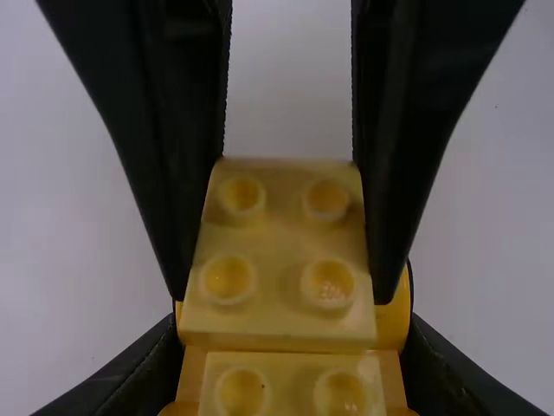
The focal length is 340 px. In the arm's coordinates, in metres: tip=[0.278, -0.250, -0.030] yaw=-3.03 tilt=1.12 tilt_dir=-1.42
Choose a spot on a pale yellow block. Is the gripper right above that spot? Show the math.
Pale yellow block: pixel (245, 383)
Spot straight below the gripper: (286, 334)
Offset right in the picture ~ -0.004 m
Offset up in the picture ~ -0.019 m
Picture right, in the arm's axes = (cos(yaw), sin(yaw)) = (cos(-3.03), sin(-3.03)) = (-0.994, -0.111)
Picture up, in the arm's axes = (-sin(yaw), cos(yaw)) = (0.111, -0.994)
Move = offset right * picture right + offset up * picture up = -0.004 * (-0.994, -0.111) + (-0.019) * (0.111, -0.994) = (0.002, 0.019) m
Target = tip + move = (0.278, -0.250) + (0.002, 0.019) = (0.280, -0.231) m
Length of the move = sqrt(0.002**2 + 0.019**2) = 0.019 m
Lined up (within 0.02 m)? 0.019 < 0.02, so yes
